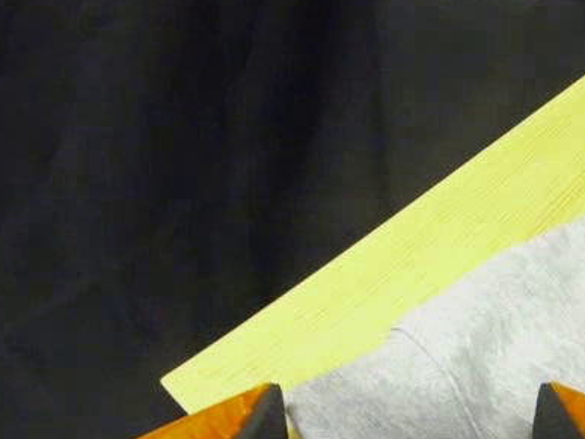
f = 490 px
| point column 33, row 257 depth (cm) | 44.0 |
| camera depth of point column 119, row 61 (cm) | 40.6 |
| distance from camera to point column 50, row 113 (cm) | 38.8 |
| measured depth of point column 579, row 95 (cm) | 32.7 |
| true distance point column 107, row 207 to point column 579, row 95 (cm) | 45.9 |
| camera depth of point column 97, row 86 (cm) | 40.6 |
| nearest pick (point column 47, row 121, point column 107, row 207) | point column 47, row 121 |
